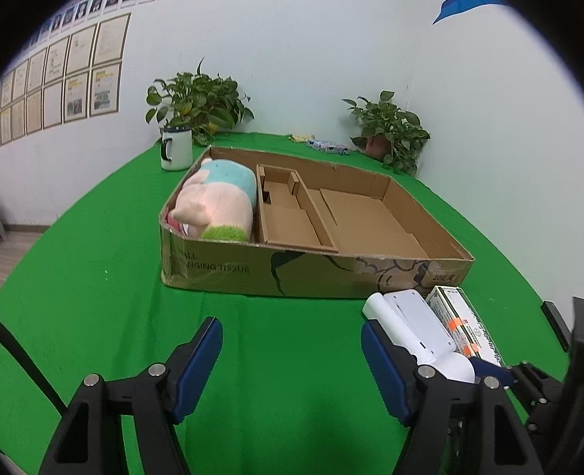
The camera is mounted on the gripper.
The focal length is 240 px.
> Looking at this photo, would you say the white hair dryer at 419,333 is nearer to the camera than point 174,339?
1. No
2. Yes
1
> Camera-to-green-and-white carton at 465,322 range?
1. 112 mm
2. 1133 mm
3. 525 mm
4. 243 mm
4
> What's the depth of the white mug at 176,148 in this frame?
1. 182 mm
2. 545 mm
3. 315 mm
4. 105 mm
2
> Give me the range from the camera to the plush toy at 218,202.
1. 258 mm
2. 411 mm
1
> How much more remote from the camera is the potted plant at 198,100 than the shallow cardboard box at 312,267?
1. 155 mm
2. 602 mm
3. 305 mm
2
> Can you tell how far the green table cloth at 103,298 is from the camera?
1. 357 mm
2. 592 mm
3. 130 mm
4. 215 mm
4
